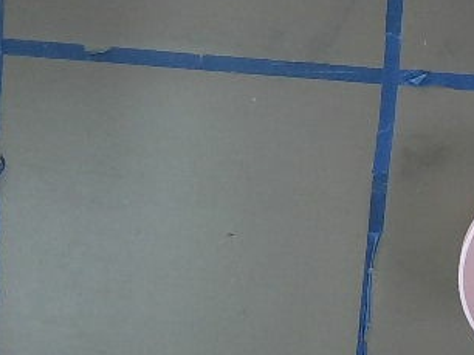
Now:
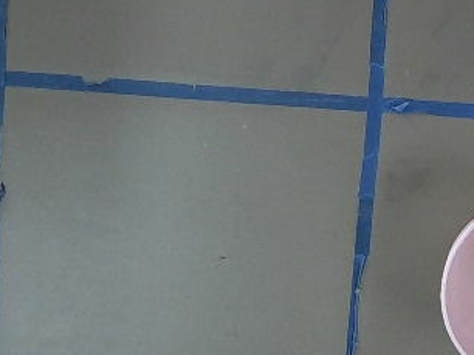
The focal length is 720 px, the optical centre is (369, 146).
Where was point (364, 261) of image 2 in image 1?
[378, 239]
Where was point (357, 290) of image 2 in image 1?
[370, 269]
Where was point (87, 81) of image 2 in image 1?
[89, 50]
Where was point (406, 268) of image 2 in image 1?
[421, 247]
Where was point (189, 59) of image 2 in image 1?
[196, 28]
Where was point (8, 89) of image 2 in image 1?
[6, 57]
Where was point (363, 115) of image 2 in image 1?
[377, 88]
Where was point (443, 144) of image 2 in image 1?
[461, 119]
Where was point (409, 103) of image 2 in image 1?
[426, 75]
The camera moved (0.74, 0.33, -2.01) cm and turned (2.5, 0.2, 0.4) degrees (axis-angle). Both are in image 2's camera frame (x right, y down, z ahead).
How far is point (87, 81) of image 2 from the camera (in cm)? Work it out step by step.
Same point in image 1: (89, 50)
Lens distortion: small
Without the rotation = (89, 50) rotated by (-2.5, -0.2, -0.4) degrees = (87, 84)
Parallax in y = 84 - 81 = 3 px, too small to triangulate
Depth ≈ 46.4 cm
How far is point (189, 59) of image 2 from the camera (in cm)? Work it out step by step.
Same point in image 1: (196, 28)
Lens distortion: small
Without the rotation = (196, 28) rotated by (-2.5, -0.2, -0.4) degrees = (194, 61)
Parallax in x = 194 - 189 = 5 px, too small to triangulate
Depth ≈ 46.6 cm
